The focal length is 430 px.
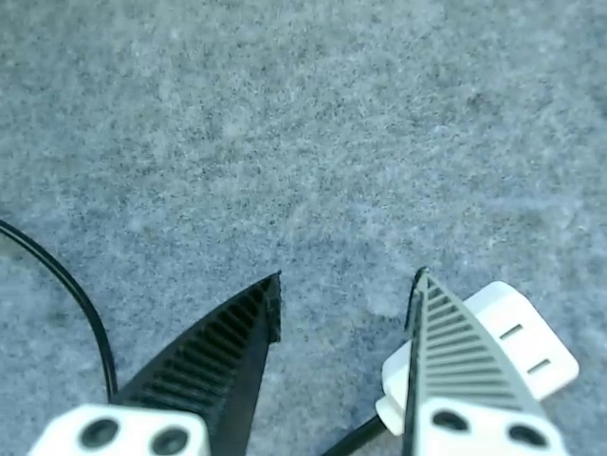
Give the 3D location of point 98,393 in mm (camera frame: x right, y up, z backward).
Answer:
(-75, -60, -158)

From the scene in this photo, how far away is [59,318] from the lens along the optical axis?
0.526ft

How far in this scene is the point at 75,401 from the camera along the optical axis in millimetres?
159

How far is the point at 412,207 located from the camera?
0.143m

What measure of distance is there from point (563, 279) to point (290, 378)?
9.4 cm

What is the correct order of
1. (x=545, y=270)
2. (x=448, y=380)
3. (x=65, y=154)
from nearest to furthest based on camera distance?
(x=448, y=380) → (x=545, y=270) → (x=65, y=154)

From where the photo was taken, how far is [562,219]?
136 millimetres

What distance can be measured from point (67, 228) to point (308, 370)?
10.2cm

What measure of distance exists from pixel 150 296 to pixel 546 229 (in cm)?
13.6

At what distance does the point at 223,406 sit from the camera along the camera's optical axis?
0.084 meters

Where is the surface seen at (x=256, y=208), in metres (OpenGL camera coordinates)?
(-0.016, 0.007, -0.150)

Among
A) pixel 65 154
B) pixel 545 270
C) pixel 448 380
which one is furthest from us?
pixel 65 154

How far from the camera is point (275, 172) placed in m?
0.149

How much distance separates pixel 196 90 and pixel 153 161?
3.0 cm

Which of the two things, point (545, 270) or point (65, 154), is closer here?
point (545, 270)

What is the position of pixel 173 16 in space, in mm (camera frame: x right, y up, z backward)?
(-46, 76, -155)

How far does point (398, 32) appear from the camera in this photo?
14.4cm

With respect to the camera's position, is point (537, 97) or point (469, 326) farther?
point (537, 97)

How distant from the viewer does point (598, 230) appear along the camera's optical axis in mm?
135

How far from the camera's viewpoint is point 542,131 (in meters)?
0.137

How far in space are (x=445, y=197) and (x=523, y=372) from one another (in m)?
0.057

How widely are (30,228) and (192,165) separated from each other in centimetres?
6.7
